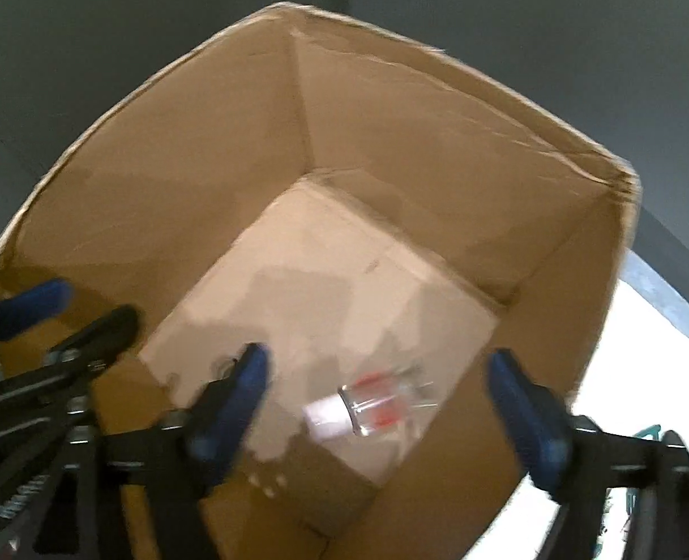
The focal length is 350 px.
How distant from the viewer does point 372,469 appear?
281 mm

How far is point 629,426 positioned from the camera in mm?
262

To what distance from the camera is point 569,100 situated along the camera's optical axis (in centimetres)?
29.3

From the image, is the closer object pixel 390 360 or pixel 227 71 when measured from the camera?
pixel 227 71

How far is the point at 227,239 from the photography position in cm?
33.4

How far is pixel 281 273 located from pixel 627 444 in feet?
1.01

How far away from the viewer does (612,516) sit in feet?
0.72

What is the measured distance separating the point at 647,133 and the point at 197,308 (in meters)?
0.50

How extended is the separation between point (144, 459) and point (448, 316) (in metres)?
0.29

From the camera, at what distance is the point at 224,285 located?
33.2 centimetres

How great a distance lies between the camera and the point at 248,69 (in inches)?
8.54

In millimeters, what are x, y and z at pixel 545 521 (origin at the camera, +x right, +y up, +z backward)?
(198, -249, -249)

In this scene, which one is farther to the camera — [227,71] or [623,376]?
[623,376]

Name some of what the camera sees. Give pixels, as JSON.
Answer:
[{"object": "white tabletop", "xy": [675, 382]}, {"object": "box", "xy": [431, 54]}, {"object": "small clear bottle", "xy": [375, 405]}]

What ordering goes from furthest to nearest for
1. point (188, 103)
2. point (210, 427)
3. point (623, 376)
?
point (623, 376) > point (188, 103) > point (210, 427)

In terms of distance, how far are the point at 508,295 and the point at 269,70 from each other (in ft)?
0.94

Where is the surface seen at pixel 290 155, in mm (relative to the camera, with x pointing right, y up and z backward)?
(-54, 121, -325)

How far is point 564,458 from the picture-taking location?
62mm
